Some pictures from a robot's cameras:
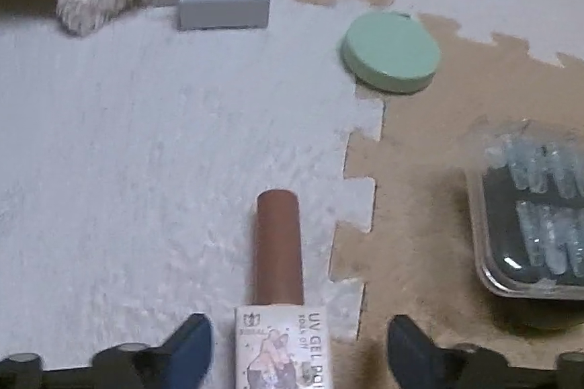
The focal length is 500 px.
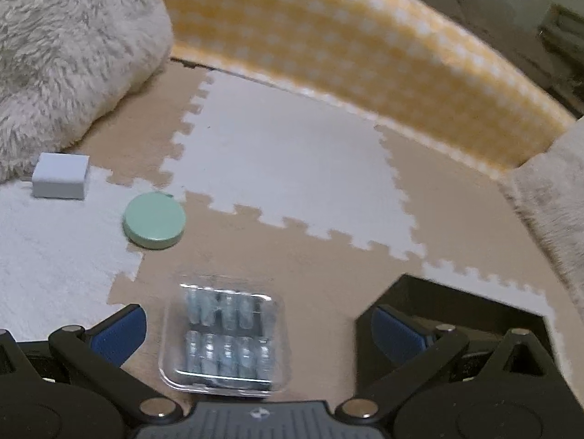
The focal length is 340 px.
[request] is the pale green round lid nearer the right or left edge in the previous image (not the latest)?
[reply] right
